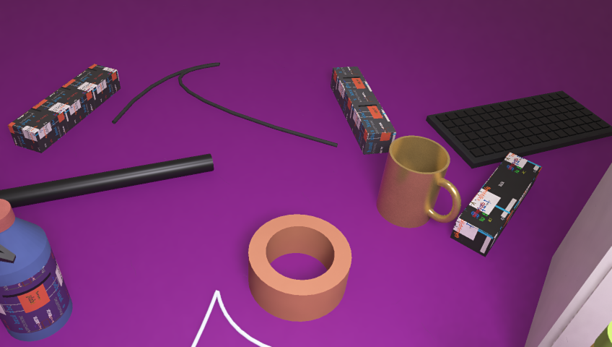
The z-distance from the camera to the keyboard @ <518, 127> is 82.4 cm.
The segment joining the keyboard @ <518, 127> and the box @ <495, 204> has a length of 23.5 cm.
The point at <419, 76> lies at roughly 95.9 cm from the camera.
The box @ <495, 204> has a depth from the camera of 64.9 cm.
The point at <510, 95> is at a depth of 93.3 cm.
Taking depth into account, the point at <198, 127> and the point at <569, 59> are 80.5 cm apart.
